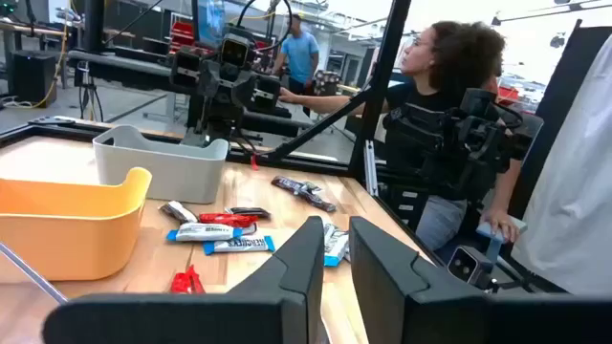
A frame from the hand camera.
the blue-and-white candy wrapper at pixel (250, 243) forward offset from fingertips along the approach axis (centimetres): 25.2
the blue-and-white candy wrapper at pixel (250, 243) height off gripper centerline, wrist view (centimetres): 16.6 down
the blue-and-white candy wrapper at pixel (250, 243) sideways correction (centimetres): 8.7 left
